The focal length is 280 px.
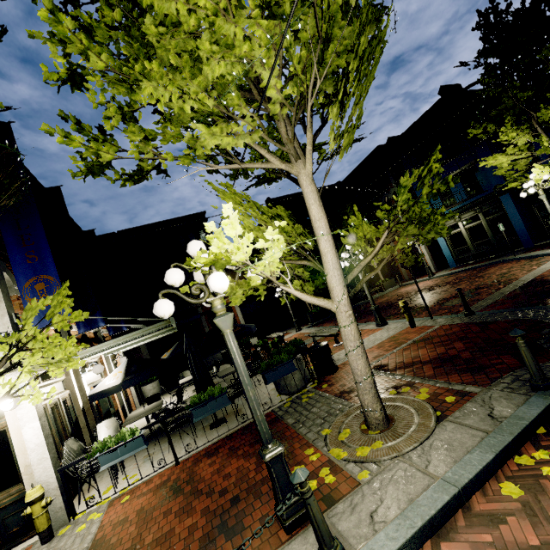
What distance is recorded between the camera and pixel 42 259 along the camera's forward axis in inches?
248

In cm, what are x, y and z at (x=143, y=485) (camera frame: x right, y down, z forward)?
(-276, 442, 579)

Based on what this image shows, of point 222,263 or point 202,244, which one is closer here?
point 222,263

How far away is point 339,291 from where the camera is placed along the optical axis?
436cm

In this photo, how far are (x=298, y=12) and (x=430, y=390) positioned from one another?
19.6ft

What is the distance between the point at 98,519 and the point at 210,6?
26.4 ft

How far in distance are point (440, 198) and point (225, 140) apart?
21.9 meters

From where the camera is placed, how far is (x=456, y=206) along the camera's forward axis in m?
19.9

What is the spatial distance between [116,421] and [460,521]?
26.9 ft

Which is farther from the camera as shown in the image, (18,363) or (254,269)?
(18,363)

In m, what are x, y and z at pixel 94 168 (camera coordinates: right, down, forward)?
(-2.45, -1.46, 3.74)

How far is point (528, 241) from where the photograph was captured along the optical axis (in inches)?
653

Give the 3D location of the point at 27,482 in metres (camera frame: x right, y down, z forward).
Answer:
(-4.88, 4.09, 5.42)

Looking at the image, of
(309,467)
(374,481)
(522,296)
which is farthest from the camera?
(522,296)

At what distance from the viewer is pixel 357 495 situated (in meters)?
3.33

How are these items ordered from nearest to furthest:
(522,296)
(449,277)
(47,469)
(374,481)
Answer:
(374,481) < (47,469) < (522,296) < (449,277)

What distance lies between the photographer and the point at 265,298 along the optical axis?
27.4m

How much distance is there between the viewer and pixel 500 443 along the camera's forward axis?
3.25 meters

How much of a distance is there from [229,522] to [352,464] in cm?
187

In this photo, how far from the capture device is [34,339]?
454 centimetres

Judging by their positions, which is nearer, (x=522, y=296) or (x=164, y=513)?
(x=164, y=513)

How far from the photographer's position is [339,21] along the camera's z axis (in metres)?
3.07

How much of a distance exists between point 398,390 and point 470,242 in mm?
18866
